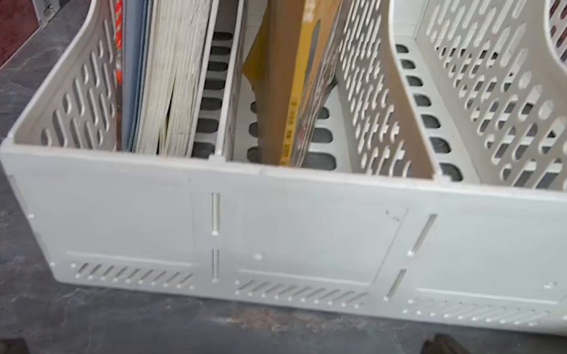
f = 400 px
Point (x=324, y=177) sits 0.148 m from the camera.
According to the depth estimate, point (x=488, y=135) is 0.269 m from the camera.
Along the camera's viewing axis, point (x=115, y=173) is 0.144 m out.
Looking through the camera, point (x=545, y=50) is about 0.224 m away.
